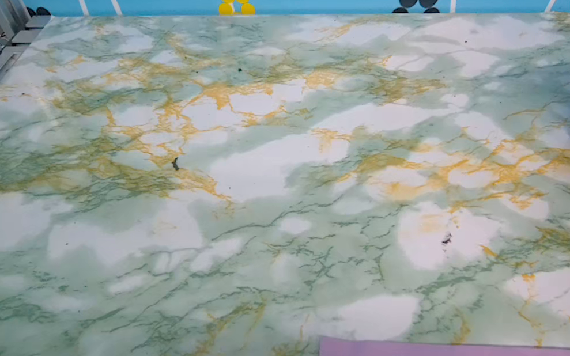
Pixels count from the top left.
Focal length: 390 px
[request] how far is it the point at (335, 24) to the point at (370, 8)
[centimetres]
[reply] approx. 7.9cm
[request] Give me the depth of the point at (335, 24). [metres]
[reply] approx. 0.372m
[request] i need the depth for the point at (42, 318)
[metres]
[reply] approx. 0.190m
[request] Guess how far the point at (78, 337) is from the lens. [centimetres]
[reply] approx. 18.3cm
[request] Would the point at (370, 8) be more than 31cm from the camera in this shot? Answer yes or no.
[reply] yes
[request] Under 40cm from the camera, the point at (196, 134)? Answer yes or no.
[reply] yes
